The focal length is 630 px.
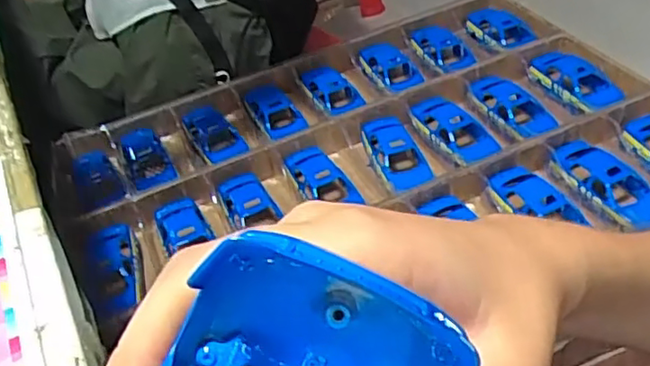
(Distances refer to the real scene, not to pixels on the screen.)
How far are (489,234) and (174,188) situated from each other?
535mm

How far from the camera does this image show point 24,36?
861 millimetres

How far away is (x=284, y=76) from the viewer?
2.593 feet

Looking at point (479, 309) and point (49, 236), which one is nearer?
point (479, 309)

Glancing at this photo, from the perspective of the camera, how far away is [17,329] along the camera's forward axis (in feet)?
0.987

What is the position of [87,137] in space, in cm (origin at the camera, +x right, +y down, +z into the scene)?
(-28.2, -5.4, 74.7)

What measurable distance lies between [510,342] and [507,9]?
76.8 cm

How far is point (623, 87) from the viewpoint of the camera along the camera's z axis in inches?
28.63

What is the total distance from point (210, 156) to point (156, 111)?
0.318 ft

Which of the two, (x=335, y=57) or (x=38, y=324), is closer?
(x=38, y=324)

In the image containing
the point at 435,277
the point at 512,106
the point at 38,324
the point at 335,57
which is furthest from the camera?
the point at 335,57

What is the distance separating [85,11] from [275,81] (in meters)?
0.316

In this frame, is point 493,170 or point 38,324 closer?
point 38,324

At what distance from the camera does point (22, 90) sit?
0.855m

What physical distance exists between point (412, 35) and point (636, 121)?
0.993ft

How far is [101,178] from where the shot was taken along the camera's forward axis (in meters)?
0.717

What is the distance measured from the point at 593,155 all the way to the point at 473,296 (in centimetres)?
53.0

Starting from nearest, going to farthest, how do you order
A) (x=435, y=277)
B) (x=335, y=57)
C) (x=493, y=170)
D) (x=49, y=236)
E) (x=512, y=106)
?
1. (x=435, y=277)
2. (x=49, y=236)
3. (x=493, y=170)
4. (x=512, y=106)
5. (x=335, y=57)

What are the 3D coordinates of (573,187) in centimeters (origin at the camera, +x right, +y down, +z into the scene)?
(24.7, 0.4, 62.4)

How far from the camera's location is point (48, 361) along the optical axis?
28.6 centimetres

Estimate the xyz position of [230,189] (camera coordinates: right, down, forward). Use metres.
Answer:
(-0.098, 0.007, 0.657)

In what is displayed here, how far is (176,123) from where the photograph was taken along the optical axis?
0.768m

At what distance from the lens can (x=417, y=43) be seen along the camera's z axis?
0.837 metres
